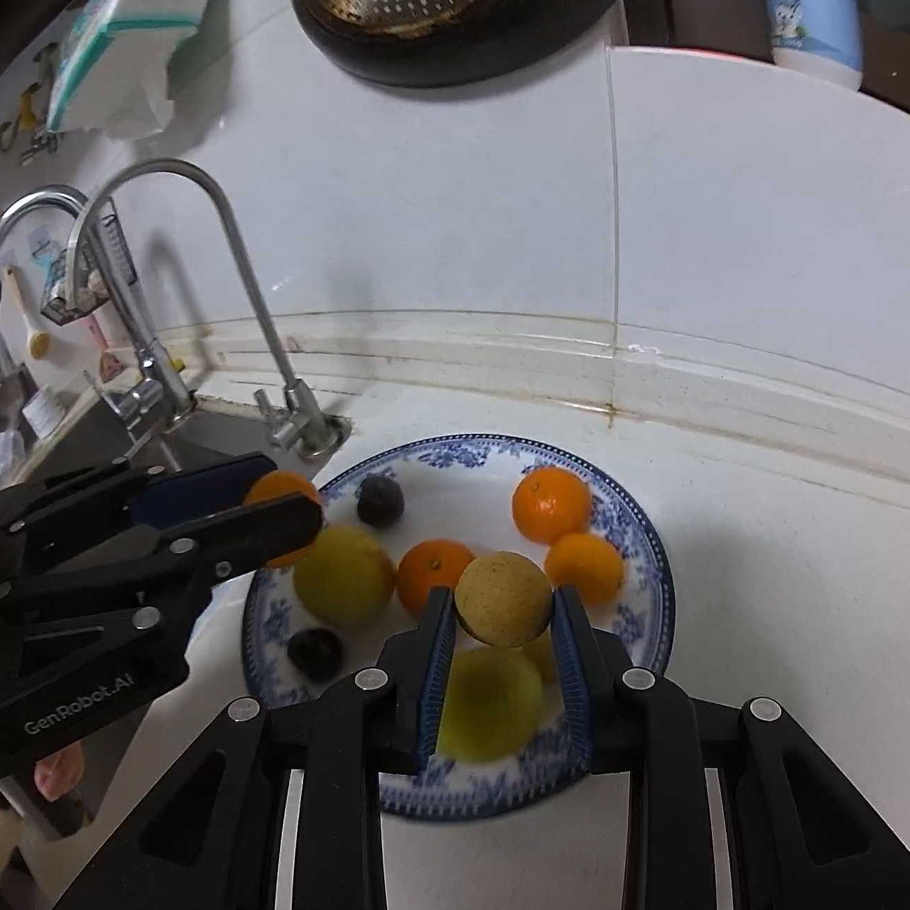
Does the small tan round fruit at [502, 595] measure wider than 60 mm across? no
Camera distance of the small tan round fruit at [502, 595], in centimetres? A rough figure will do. around 11 cm
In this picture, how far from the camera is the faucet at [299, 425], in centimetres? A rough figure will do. around 30 cm
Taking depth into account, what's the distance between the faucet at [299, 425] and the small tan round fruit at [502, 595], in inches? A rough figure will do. around 10 in
